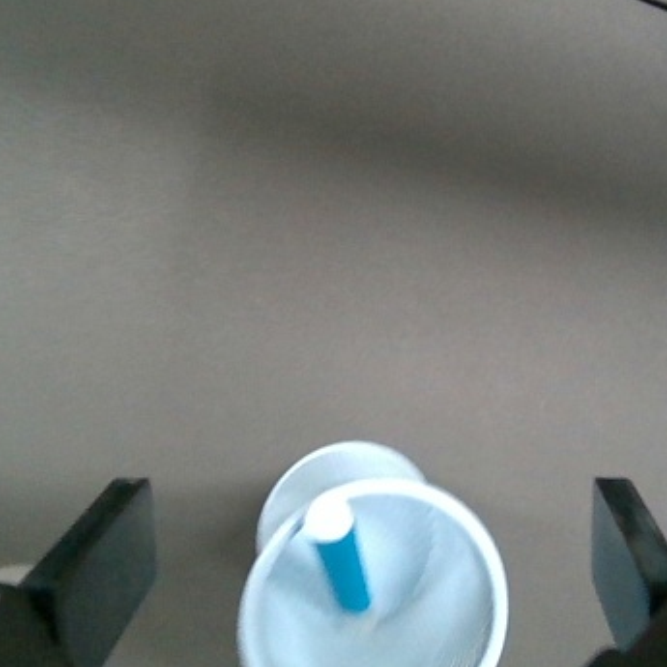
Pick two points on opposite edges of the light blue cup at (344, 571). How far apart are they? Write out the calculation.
Physical size: about 8.6 cm
Edge pixels: (250, 571), (503, 571)
Size in pixels = 503 - 250 = 253 px
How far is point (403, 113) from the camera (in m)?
0.381
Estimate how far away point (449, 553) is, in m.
0.313
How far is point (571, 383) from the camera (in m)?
0.374
